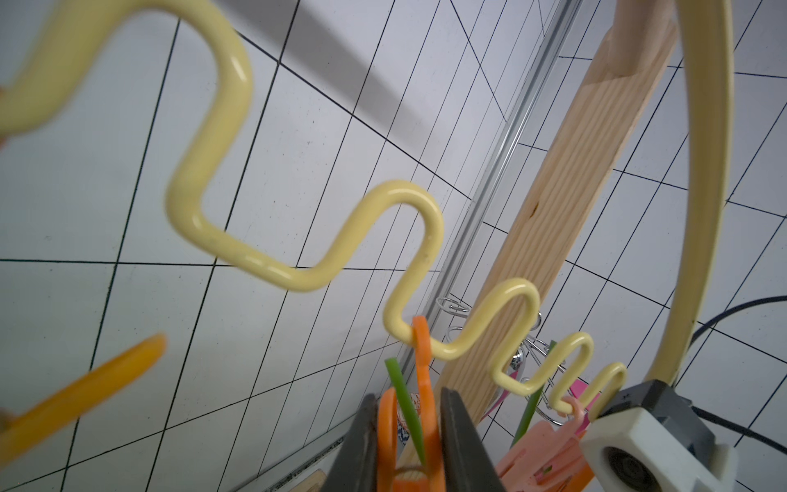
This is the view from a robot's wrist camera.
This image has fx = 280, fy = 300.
The lateral move that lines the hand up with the orange clip @ (386, 419) is 0.6 centimeters left.
